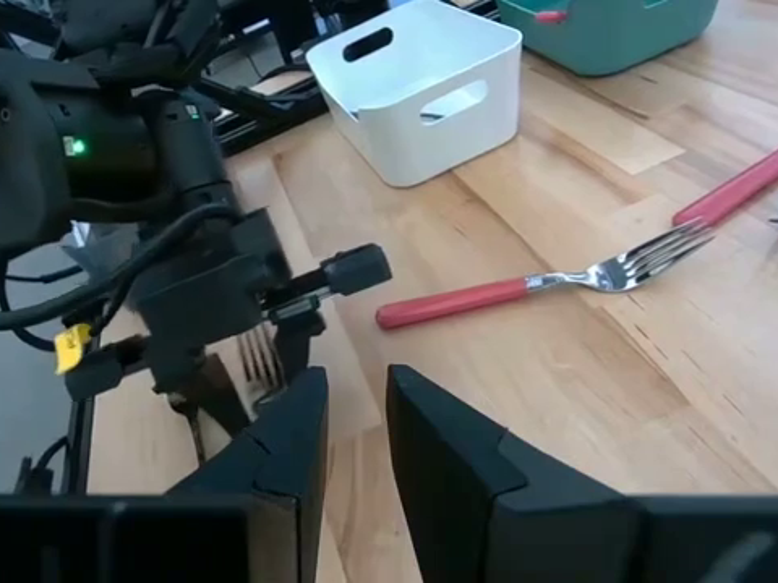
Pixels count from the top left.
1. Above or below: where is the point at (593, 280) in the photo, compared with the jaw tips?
Above
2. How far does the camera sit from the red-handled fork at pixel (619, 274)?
312 mm
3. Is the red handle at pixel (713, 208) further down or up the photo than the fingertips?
Up
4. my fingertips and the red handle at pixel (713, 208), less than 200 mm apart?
No
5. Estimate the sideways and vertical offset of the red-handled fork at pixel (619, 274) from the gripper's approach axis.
Right by 173 mm; down by 43 mm
